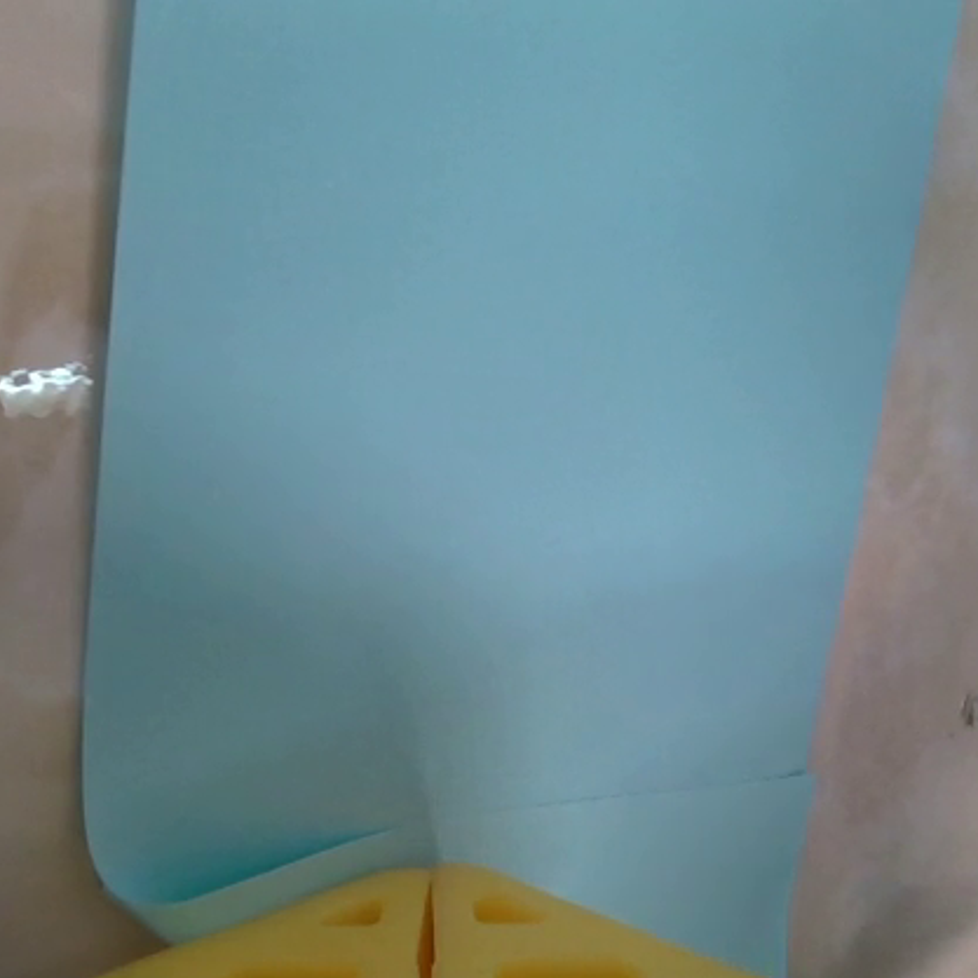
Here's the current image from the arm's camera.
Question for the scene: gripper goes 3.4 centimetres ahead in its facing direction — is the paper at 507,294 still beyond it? no
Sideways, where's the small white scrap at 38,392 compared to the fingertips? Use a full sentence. Laterally, the small white scrap at 38,392 lies away from the gripper tips by 1.1 inches left.
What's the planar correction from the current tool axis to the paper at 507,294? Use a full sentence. Aligning the claw with the paper at 507,294 in the gripper frame takes 0.3 inches right and 2.3 inches up.
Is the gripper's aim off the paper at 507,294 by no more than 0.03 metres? no
